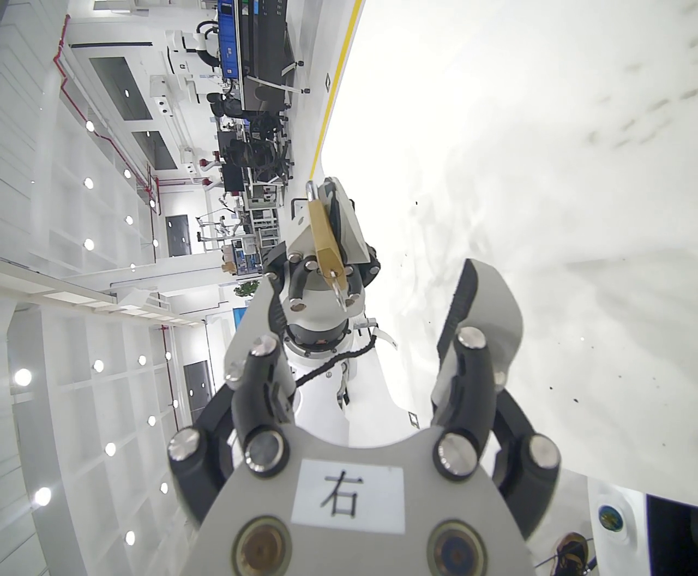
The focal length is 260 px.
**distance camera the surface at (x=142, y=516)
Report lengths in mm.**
Approximately 3486 millimeters

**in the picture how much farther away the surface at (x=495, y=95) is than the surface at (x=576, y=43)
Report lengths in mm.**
Approximately 57 millimeters

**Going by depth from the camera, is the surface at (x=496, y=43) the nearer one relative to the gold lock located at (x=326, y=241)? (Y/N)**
N

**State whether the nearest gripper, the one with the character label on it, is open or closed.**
The nearest gripper is open.

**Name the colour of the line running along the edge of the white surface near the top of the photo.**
The line is yellow.

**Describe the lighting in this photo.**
Bright, even indoor lighting

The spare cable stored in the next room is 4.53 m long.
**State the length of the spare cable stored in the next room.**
The spare cable is 4.53 m long.

